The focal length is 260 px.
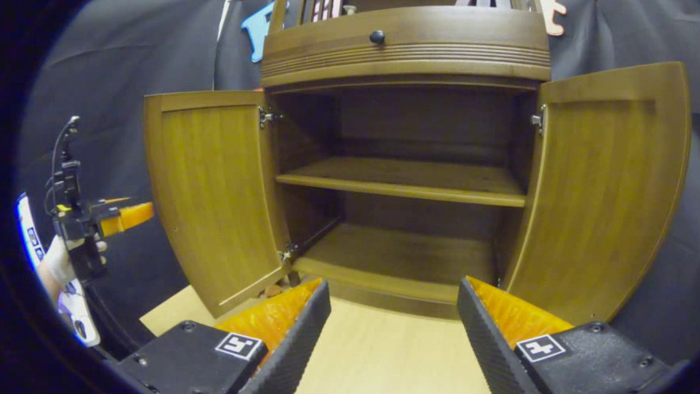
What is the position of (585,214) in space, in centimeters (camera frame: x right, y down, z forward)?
(24.6, 2.6, 18.4)

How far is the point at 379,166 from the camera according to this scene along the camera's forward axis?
1.980 feet

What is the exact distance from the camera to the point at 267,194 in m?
0.542

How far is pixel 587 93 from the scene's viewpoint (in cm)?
15.4

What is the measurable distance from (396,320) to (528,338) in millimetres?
567

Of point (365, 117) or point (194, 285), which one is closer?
point (194, 285)

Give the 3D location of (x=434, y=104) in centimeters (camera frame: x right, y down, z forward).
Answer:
(23.0, -29.6, 64.6)

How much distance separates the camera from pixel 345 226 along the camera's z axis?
862mm

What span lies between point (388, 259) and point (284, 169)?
372 mm

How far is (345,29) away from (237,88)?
2.546 ft

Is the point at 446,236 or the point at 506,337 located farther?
the point at 446,236

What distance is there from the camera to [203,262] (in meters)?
0.423

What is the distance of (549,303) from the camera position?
0.771 feet

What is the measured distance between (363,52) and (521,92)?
0.296m

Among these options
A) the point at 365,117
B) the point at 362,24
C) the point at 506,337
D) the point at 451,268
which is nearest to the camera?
the point at 506,337

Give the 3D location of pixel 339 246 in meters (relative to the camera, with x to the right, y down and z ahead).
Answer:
(-0.034, 0.162, 0.735)

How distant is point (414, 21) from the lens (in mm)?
315

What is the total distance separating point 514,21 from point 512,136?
1.223 feet

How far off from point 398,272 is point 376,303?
12.8cm

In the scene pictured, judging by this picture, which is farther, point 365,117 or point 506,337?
point 365,117

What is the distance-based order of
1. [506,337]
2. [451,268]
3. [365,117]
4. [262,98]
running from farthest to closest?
[365,117] > [451,268] > [262,98] > [506,337]

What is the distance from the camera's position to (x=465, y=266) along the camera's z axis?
587 mm

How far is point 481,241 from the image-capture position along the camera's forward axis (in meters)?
0.693
